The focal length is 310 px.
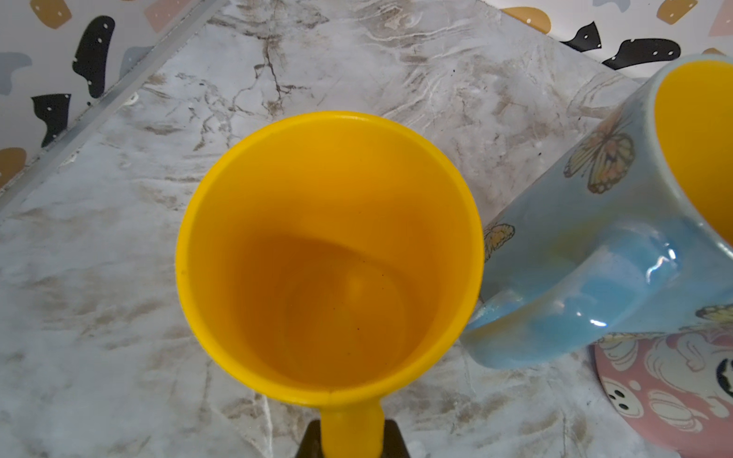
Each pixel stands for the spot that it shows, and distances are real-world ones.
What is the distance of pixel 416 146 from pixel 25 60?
0.918ft

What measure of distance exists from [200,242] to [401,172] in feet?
0.209

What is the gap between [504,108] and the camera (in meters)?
0.265

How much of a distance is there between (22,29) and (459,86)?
0.299 meters

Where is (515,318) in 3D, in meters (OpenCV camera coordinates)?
(0.050, 0.029, 0.105)

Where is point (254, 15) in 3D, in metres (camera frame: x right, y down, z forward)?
(-0.088, -0.155, 0.262)

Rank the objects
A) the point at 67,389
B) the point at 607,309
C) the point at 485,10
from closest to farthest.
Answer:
the point at 607,309
the point at 67,389
the point at 485,10

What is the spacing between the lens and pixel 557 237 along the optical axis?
12.5cm

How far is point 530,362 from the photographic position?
10.8 cm

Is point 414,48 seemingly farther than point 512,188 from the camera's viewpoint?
Yes

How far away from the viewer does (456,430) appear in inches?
6.37

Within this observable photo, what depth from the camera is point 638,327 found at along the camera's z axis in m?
0.122

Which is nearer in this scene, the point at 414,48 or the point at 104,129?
the point at 104,129

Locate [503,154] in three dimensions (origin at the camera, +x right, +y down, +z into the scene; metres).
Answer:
(0.103, -0.051, 0.245)

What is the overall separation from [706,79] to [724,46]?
269 mm

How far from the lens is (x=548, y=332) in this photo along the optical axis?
97 millimetres

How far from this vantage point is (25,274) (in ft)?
0.526

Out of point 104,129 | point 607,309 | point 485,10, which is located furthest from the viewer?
point 485,10

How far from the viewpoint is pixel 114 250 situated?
0.172m

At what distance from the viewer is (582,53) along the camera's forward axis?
1.119ft

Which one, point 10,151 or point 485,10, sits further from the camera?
point 485,10

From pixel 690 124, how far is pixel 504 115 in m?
0.139

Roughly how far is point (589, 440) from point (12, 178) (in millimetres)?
414
